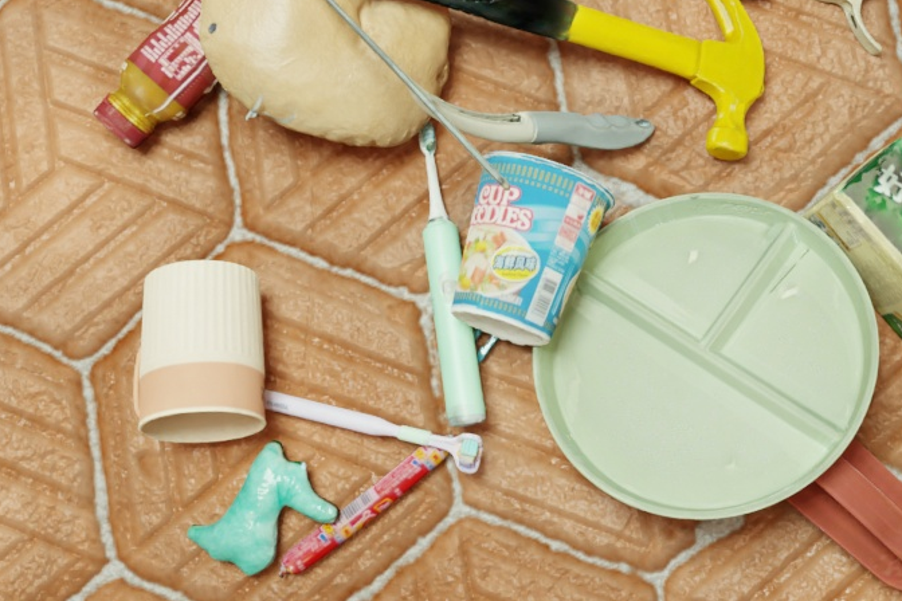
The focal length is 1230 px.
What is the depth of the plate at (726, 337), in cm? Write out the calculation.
Edge pixels: (533, 356), (879, 356)
Real size across the view ≈ 23.2 cm
Apparent size = 879 − 533 = 346 px
Distance = focal length × real size / apparent size = 1230 × 23.2 / 346 = 82.5 cm
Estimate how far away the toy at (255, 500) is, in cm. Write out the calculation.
Edge pixels: (303, 462), (215, 559)
Real size across the view ≈ 9.1 cm
Apparent size = √((303 − 215)² + (559 − 462)²) = 131 px
Distance = focal length × real size / apparent size = 1230 × 9.1 / 131 = 85.4 cm
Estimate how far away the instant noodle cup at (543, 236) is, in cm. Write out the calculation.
Edge pixels: (554, 162), (496, 337)
Real size across the view ≈ 12.5 cm
Apparent size = √((554 − 496)² + (337 − 162)²) = 184 px
Distance = focal length × real size / apparent size = 1230 × 12.5 / 184 = 83.6 cm
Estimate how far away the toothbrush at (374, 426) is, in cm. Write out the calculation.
Edge pixels: (265, 407), (482, 453)
Real size across the view ≈ 15.4 cm
Apparent size = √((482 − 265)² + (453 − 407)²) = 222 px
Distance = focal length × real size / apparent size = 1230 × 15.4 / 222 = 85.3 cm
